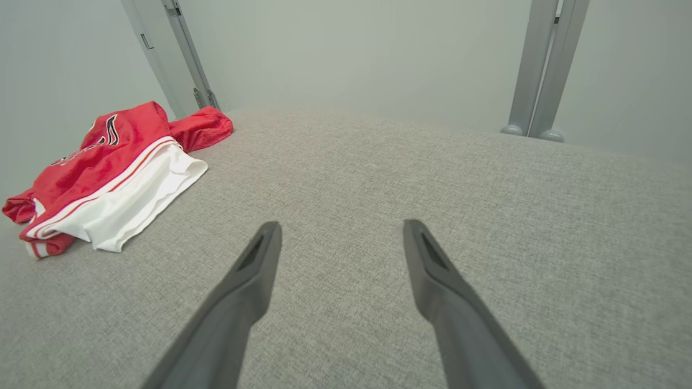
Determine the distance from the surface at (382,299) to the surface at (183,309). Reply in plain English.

Around 122 millimeters, point to point.

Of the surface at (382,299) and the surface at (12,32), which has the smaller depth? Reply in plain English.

Going with the surface at (382,299).

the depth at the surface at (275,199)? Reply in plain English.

Roughly 255 millimeters.

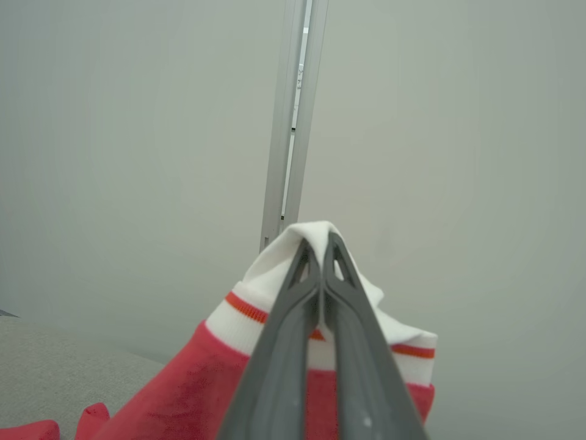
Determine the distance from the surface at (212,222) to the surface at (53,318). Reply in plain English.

Around 632 millimeters, point to point.

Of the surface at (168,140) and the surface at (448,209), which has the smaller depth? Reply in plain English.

Going with the surface at (448,209).

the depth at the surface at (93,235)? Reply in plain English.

Roughly 809 millimeters.

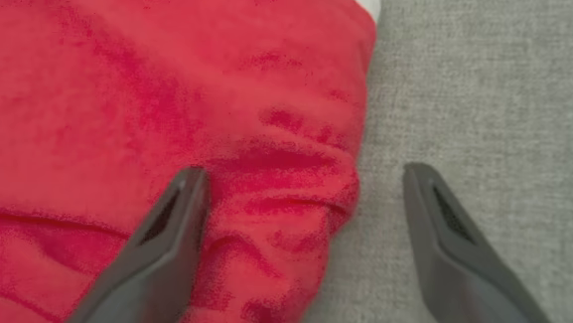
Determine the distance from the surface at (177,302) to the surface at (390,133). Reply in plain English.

Around 66 millimeters, point to point.

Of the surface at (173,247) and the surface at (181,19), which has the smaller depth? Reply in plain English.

Going with the surface at (173,247).

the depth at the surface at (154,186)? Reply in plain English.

Roughly 104 millimeters.

